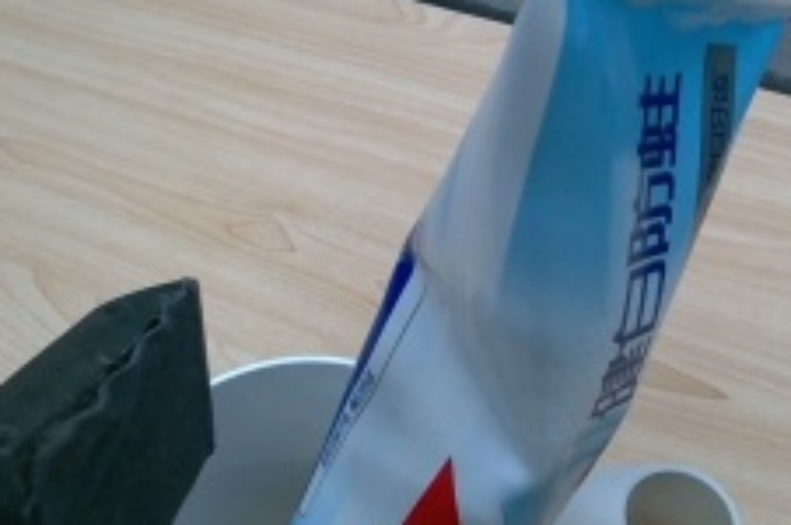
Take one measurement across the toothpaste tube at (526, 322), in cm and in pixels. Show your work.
Real size ≈ 3.7 cm
Edge pixels: (399, 267), (639, 371)
Apparent size = √((639 − 399)² + (371 − 267)²) = 262 px
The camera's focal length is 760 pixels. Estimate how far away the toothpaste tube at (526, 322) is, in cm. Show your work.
Distance from the camera = focal length × real size / apparent size = 760 × 3.7 / 262 = 10.7 cm
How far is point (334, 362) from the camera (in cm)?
15.2
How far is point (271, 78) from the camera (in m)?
0.373
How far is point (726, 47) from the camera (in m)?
0.088
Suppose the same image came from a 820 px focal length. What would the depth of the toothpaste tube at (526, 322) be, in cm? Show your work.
Distance from the camera = focal length × real size / apparent size = 820 × 3.7 / 262 = 11.6 cm
